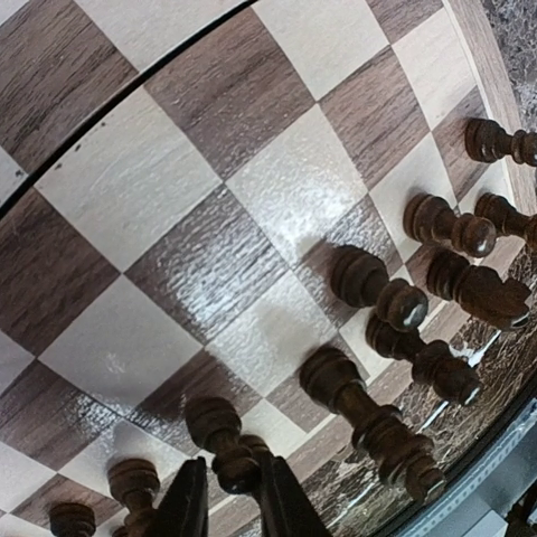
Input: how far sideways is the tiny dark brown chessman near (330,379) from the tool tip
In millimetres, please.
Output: 28 to the right
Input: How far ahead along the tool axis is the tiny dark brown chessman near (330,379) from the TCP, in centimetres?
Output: 2.2
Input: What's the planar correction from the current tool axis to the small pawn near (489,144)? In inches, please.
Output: 3.2 to the right; 3.3 up
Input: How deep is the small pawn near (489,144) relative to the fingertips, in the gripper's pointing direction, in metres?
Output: 0.045
